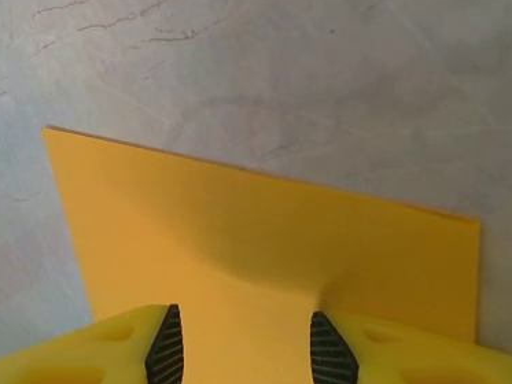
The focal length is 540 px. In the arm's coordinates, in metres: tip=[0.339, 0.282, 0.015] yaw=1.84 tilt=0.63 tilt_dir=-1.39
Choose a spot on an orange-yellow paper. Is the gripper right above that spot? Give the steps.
Orange-yellow paper: at (254, 250)
Spot straight below the gripper: (270, 312)
Offset right in the image ≈ -0.004 m
Offset up in the image ≈ 0.012 m
Image right, in the arm's axes = (cos(yaw), sin(yaw)) = (cos(1.84), sin(1.84)) = (-0.266, 0.964)
Image up, in the arm's axes = (-sin(yaw), cos(yaw)) = (-0.964, -0.266)
Move = offset right * image right + offset up * image up = -0.004 * (-0.266, 0.964) + 0.012 * (-0.964, -0.266) = (-0.011, -0.007) m
Goal = tip + move = (0.339, 0.282) + (-0.011, -0.007) = (0.328, 0.275) m
Distance to move = sqrt((-0.011)^2 + (-0.007)^2) = 0.013 m
Lined up (within 0.02 m)? 0.013 < 0.02, so yes
